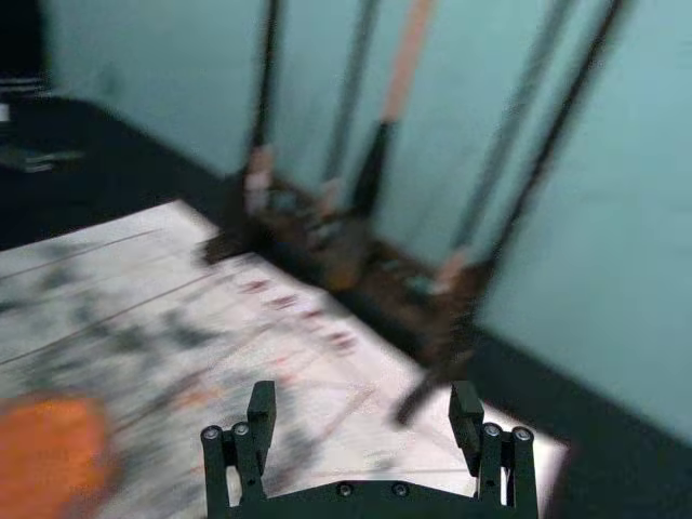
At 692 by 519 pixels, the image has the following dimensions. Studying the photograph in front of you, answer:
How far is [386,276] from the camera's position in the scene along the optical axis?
35.3 cm

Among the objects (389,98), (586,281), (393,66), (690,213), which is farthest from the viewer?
(393,66)

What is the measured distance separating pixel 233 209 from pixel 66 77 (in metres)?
0.65

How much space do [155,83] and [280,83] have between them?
0.878 ft

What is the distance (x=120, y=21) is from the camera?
0.65m

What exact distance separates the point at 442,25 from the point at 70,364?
1.360ft

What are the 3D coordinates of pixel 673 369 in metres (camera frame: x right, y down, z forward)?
(0.278, 0.092, 0.355)

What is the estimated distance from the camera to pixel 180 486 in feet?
0.83

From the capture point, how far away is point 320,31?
453 millimetres

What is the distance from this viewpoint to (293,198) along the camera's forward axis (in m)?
0.39

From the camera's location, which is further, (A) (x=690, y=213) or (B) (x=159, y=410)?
(A) (x=690, y=213)

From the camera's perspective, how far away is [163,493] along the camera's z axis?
24.8 centimetres

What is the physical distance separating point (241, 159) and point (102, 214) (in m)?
0.19

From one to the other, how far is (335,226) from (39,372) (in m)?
0.24

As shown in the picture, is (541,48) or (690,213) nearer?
(541,48)

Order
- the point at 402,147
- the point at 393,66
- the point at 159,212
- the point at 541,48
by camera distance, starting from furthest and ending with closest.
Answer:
the point at 159,212 → the point at 402,147 → the point at 393,66 → the point at 541,48

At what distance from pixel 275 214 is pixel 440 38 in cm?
22.4

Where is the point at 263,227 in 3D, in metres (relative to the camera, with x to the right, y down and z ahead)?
(-0.088, -0.035, 0.467)

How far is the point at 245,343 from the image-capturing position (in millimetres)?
354

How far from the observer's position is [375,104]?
1.422ft

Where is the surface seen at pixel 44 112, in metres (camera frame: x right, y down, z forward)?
(-0.474, -0.233, 0.670)

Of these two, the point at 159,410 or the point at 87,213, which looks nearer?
the point at 159,410

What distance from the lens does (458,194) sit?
42.3cm
